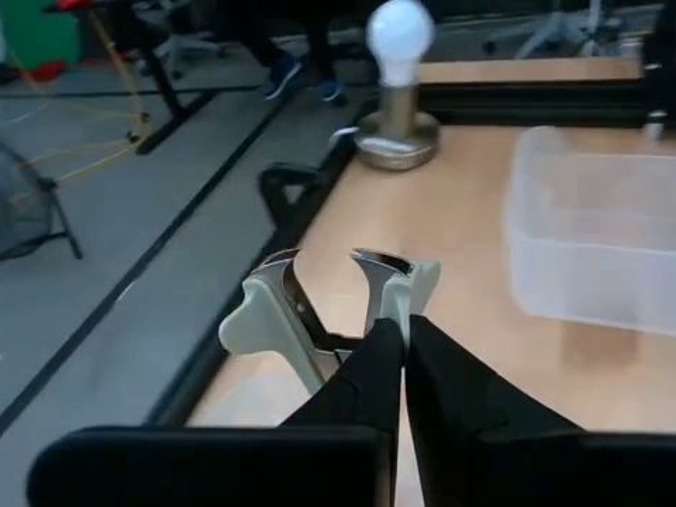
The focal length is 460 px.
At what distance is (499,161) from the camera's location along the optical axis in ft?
1.551

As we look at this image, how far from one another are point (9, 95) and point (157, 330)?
3.461 meters

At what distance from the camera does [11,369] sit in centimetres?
162.2

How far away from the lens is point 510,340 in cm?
31.9

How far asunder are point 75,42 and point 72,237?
8.275 ft

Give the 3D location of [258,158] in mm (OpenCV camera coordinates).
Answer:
(-398, -479, 2320)

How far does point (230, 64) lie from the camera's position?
3.390m

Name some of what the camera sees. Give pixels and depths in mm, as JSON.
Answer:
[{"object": "pale staple remover", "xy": [271, 318], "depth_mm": 131}]

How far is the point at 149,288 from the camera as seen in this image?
1775 mm

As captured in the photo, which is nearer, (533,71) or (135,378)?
(533,71)

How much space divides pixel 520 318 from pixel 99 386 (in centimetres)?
151.6

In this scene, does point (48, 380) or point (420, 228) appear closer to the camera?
point (420, 228)

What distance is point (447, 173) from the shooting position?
1.562ft

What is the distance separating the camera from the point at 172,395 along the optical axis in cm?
33.1

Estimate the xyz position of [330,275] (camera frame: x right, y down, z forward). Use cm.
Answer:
(-0.6, 1.9, 40.6)

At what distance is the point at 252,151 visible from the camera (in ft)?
7.814

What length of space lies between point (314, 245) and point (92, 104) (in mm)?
3526
